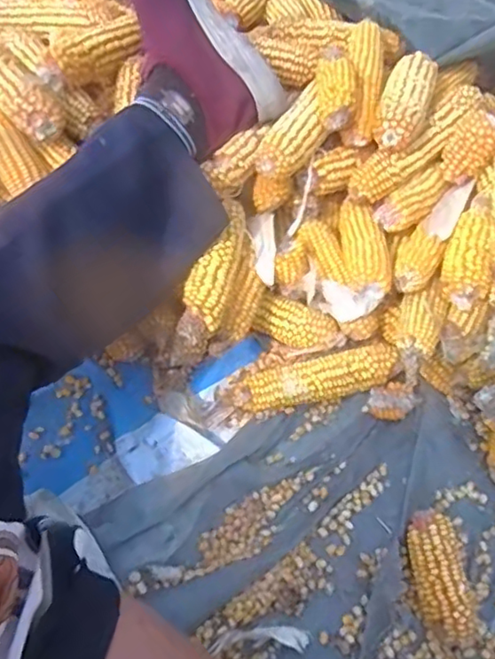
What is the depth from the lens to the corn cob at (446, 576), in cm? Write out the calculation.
Edges: (425, 510), (455, 645)
Physical size across the line of sight ≈ 13.2 cm
Size in the image = √((455 - 425)² + (645 - 510)²) = 138 px
Focal length ≈ 590 px
Depth = focal length · physical size / size in the image = 590 · 13.2 / 138 = 56.4 cm
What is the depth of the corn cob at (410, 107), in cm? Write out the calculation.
Edges: (421, 51), (387, 152)
Physical size across the line of sight ≈ 11.6 cm
Size in the image = √((421 - 387)² + (152 - 51)²) = 107 px
Depth = focal length · physical size / size in the image = 590 · 11.6 / 107 = 64.0 cm
